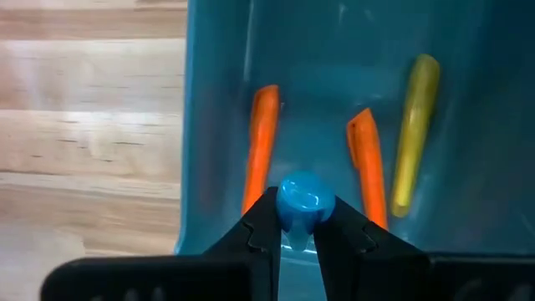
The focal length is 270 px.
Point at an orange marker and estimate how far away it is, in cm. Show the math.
Pixel: (264, 114)
Edges: (250, 148), (271, 151)
Apparent span = √((271 - 250)² + (151 - 148)²) = 21 px
Actual span ≈ 1.2 cm
Distance from the camera = focal length × actual span / apparent span = 270 × 1.2 / 21 = 15.4 cm
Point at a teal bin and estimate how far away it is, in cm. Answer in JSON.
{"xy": [335, 49], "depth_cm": 14.5}
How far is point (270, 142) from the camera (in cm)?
15.6
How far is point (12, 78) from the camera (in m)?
0.178
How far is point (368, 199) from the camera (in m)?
0.153
